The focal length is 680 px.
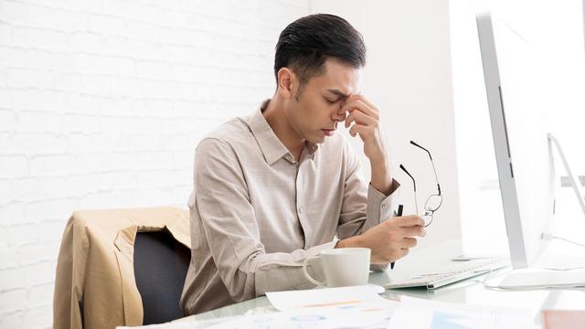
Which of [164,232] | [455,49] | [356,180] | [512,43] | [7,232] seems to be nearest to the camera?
[512,43]

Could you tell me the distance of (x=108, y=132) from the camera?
2.64m

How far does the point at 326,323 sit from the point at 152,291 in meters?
0.64

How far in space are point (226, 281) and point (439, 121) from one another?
235cm

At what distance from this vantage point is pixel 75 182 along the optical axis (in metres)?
2.50

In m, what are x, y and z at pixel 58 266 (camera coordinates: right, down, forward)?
(-0.48, 0.21, 1.39)

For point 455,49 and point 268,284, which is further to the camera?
point 455,49

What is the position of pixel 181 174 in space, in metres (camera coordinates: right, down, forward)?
(-0.49, 0.04, 2.99)

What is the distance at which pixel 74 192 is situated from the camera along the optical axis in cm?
250

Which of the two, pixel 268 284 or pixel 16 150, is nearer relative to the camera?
pixel 268 284

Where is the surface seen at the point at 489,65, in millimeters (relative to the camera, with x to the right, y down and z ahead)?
(288, -145, 988)

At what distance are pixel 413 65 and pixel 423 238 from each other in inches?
36.5

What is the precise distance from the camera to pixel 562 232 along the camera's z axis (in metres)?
3.30

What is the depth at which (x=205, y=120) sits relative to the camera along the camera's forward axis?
10.2 ft

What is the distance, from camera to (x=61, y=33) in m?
2.49

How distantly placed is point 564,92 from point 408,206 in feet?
3.21

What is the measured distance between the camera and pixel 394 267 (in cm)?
153

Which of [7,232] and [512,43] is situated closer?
[512,43]

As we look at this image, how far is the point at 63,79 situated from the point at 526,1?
2340 millimetres

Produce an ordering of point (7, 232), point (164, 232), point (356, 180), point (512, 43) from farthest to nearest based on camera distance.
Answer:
point (7, 232) → point (356, 180) → point (164, 232) → point (512, 43)

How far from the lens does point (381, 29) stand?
3.68m

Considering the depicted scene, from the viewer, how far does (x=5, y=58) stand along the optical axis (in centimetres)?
229

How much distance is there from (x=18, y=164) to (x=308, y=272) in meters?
1.42
